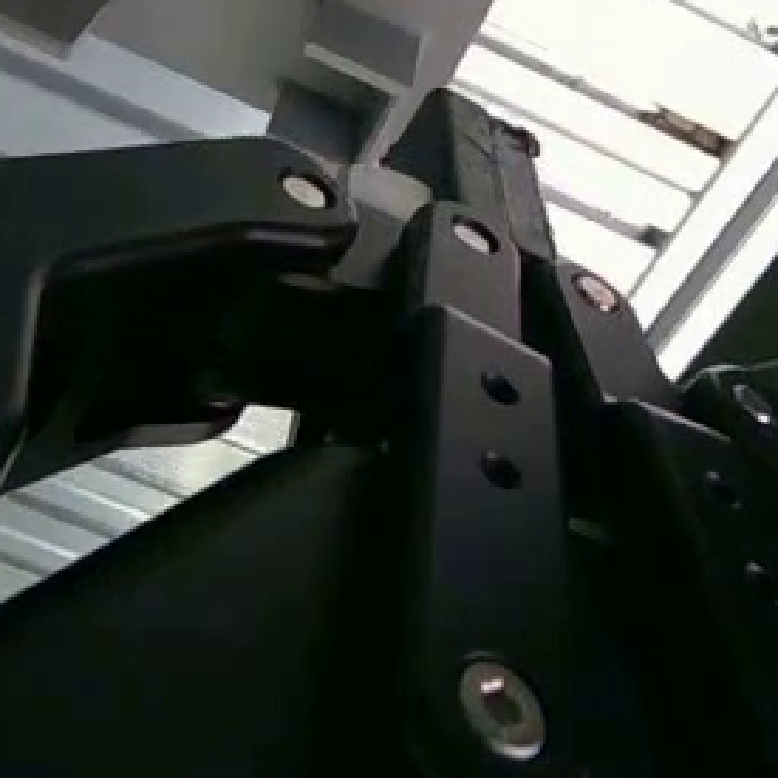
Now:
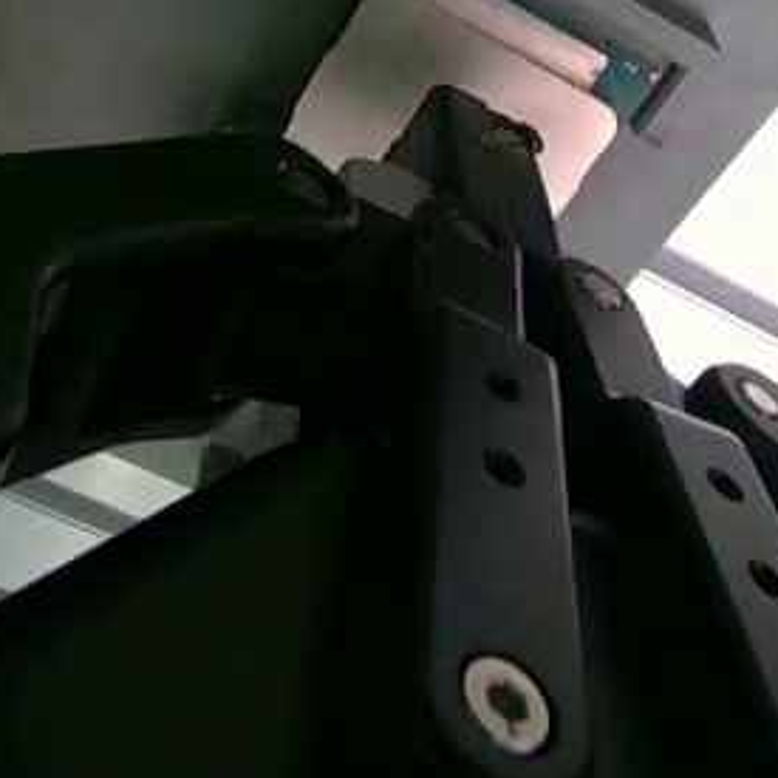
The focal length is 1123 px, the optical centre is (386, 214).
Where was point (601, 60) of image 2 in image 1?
out of view
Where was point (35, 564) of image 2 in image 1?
hidden
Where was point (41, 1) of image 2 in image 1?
out of view
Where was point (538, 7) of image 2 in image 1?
out of view
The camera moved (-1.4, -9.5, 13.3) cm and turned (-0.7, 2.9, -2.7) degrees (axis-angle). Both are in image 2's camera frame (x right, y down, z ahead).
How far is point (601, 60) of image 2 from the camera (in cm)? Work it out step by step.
Same point in image 1: out of view, so can't triangulate
Depth by eye ≈ 16.2 cm
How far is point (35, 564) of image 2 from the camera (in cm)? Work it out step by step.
Same point in image 1: hidden, so can't triangulate
Depth by eye ≈ 25.4 cm
